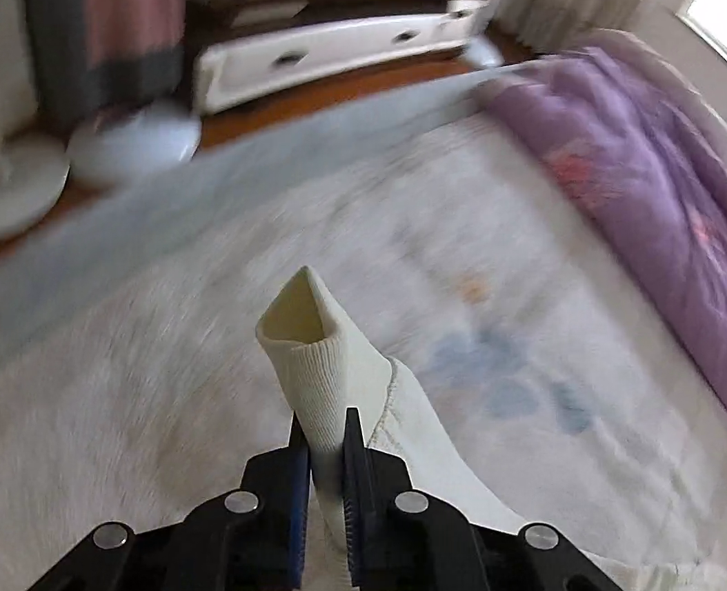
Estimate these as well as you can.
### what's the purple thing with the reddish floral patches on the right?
a quilt or blanket

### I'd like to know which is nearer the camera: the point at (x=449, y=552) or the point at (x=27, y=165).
the point at (x=449, y=552)

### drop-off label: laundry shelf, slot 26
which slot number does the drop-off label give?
The label gives slot 26.

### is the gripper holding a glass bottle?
No, it's holding cream ribbed fabric.

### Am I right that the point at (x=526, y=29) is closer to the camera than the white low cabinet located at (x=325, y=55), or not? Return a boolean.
false

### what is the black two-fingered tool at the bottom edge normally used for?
It's used for gripping and picking up objects.

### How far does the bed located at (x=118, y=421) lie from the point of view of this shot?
around 258 millimeters

